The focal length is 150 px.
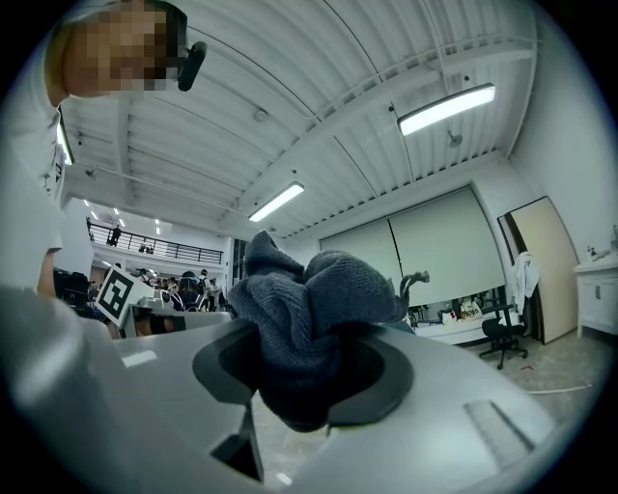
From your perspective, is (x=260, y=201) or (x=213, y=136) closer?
(x=213, y=136)

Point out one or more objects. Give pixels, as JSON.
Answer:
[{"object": "cloth", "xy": [318, 288]}]

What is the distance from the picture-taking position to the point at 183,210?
2.43 meters

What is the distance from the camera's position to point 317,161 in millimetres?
1873

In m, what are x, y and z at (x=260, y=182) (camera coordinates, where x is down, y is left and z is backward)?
(-0.949, 0.716, -2.106)

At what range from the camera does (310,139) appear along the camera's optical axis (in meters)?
1.38

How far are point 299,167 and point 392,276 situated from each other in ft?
8.56

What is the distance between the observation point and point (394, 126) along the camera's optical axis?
1330 millimetres

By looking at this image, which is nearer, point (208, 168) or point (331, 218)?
point (208, 168)

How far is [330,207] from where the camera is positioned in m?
3.09

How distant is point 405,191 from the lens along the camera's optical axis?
2.41m

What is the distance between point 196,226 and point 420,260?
14.661 feet

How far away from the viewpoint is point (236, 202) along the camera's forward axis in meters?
2.52

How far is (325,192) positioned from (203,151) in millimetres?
2020

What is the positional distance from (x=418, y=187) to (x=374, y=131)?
5.057 ft

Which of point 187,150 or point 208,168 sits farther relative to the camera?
point 208,168

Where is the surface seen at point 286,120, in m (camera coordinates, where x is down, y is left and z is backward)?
(-1.328, 0.217, -1.279)

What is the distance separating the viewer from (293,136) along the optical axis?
148.3 centimetres
